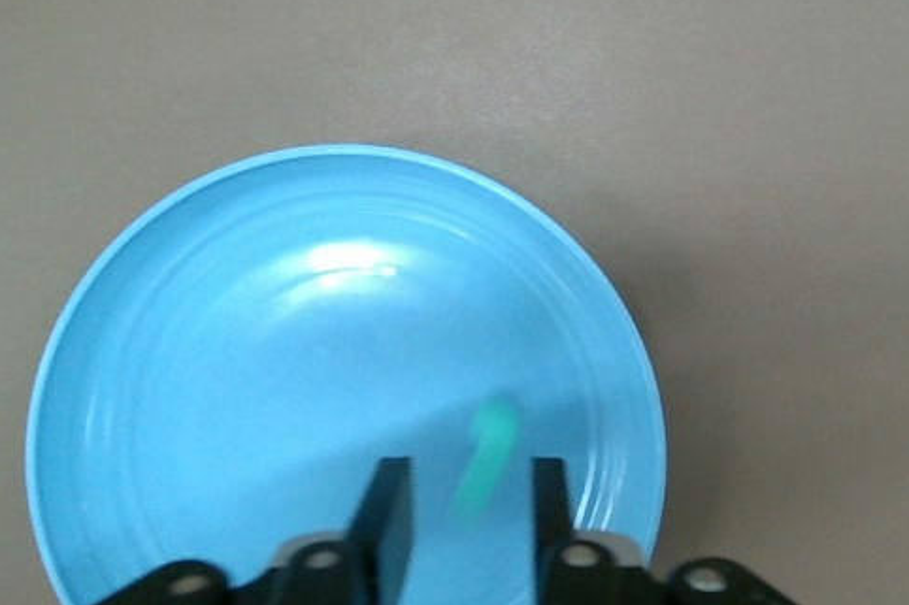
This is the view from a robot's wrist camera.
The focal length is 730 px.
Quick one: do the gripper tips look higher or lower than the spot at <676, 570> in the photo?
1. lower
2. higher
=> 2
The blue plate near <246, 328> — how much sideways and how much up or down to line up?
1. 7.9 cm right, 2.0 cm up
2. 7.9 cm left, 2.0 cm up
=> 2
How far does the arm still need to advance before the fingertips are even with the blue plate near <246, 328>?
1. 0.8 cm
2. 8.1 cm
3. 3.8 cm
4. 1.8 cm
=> 2
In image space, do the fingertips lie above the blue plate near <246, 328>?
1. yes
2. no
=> 2
